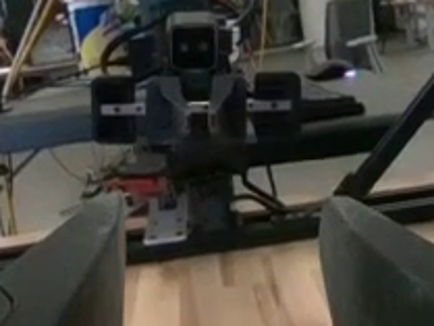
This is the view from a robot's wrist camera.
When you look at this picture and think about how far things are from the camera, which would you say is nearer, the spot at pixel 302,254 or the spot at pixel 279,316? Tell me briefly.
Going with the spot at pixel 279,316.
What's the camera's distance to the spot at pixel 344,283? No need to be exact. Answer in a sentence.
The depth is 0.10 m.
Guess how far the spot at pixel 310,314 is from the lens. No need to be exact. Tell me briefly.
0.47 m.
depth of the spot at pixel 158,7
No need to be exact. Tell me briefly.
Looks like 0.58 m.
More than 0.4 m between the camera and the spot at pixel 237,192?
yes
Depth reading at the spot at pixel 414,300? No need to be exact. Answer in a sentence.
I'd estimate 0.08 m.
